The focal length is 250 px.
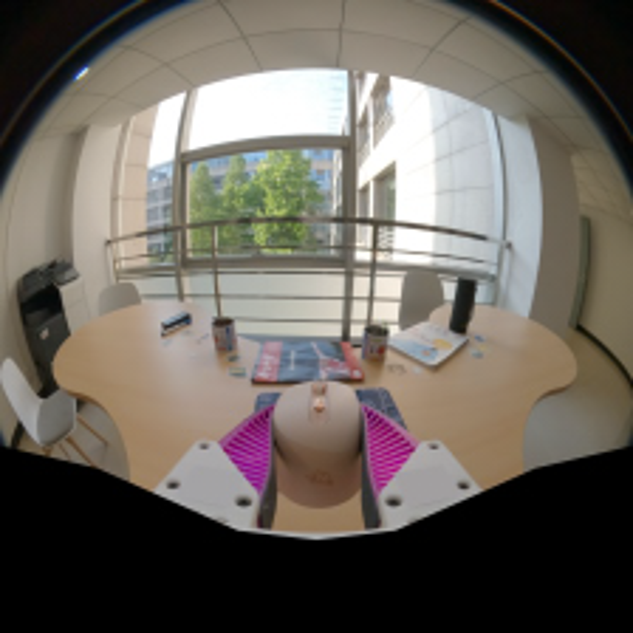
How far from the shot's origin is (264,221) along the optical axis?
183.5 cm

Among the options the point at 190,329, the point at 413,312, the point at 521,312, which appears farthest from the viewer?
the point at 521,312

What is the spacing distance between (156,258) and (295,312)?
5.035ft

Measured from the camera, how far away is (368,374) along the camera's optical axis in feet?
2.043

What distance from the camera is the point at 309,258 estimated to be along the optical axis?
6.614 feet

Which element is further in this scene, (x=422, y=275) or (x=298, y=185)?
(x=298, y=185)

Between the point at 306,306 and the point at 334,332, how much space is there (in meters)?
0.339

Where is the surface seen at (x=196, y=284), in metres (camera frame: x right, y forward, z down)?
(-1.128, 2.113, -0.297)

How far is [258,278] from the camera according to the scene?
204.5 centimetres

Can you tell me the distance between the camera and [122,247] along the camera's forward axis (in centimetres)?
200.1

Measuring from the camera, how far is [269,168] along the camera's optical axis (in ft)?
5.787

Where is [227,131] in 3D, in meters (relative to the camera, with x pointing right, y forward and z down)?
(-0.793, 1.616, -1.632)

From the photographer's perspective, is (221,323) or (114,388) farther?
(221,323)

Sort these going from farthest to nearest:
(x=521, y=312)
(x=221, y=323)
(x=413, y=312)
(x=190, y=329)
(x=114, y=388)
(x=521, y=312), (x=413, y=312), (x=190, y=329), (x=221, y=323), (x=114, y=388)

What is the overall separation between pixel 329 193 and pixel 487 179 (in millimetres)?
1784

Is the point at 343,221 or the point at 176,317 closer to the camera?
the point at 176,317

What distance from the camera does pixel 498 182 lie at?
1.675 m

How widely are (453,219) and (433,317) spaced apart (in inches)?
90.83

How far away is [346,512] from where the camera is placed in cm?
27.4

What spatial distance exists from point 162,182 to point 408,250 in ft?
8.355

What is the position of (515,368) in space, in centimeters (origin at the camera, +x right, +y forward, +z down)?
(65.1, 59.4, 17.4)

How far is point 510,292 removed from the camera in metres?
1.818

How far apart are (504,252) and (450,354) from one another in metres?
1.985
